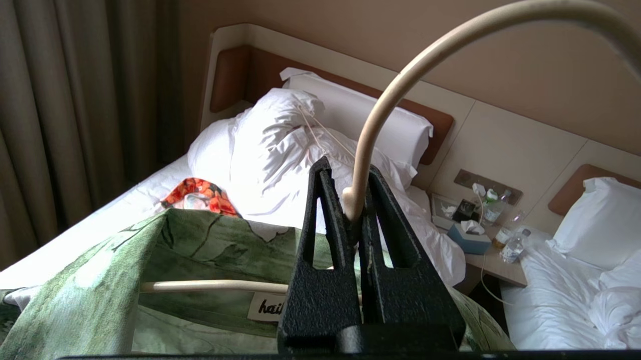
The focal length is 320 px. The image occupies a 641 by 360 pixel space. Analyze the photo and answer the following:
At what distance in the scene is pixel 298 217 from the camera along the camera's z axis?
3.336ft

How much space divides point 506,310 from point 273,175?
130.1cm

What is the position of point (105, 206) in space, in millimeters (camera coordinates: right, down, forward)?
(-762, 90, 1128)

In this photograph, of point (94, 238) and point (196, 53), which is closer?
point (94, 238)

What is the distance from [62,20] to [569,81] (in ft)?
7.329

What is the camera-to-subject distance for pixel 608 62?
1.349 metres

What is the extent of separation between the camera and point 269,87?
1662 millimetres

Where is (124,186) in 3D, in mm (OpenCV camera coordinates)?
(-1189, 30, 1939)

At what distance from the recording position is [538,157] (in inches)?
65.12

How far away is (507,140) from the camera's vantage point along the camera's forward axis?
5.412ft

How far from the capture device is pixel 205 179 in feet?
4.081

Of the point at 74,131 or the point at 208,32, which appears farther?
the point at 208,32

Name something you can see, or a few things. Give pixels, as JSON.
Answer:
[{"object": "hanger", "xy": [396, 94]}]

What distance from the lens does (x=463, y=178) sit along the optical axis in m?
1.804

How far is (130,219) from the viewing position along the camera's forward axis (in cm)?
109.1

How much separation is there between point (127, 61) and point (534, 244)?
2.348 m

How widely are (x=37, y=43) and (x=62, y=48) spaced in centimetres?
10.8
